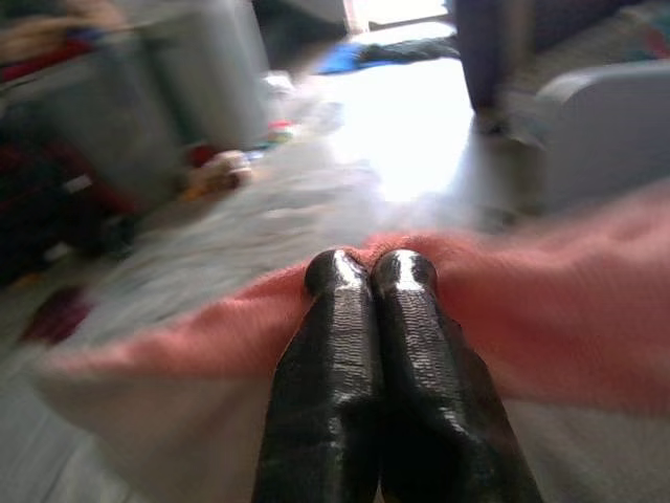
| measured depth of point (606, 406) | 8.0 centimeters |
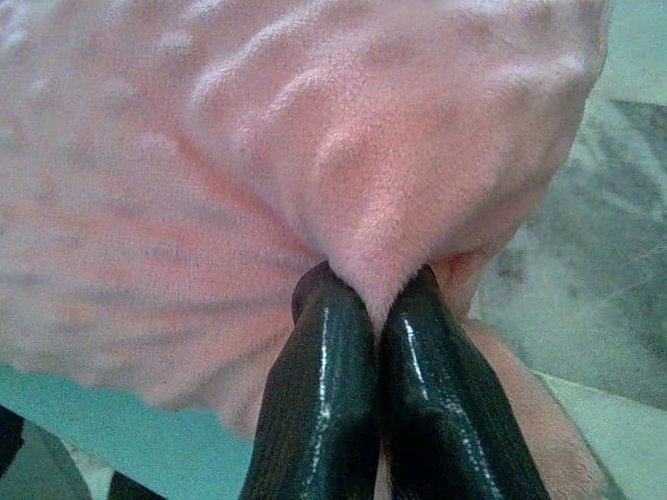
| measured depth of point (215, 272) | 11.2 centimeters |
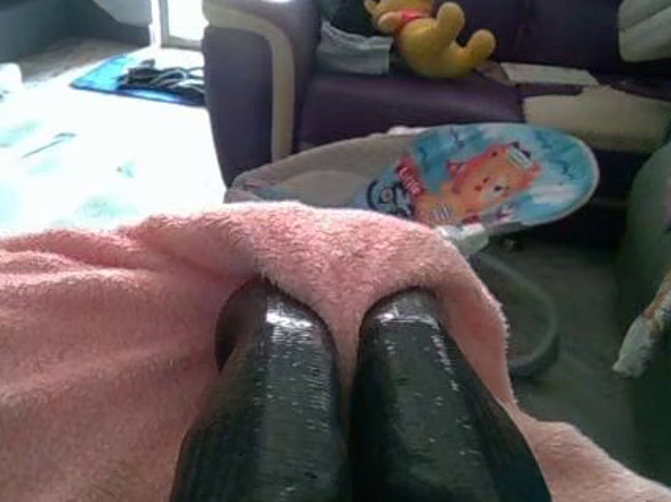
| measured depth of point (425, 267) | 8.8 centimeters |
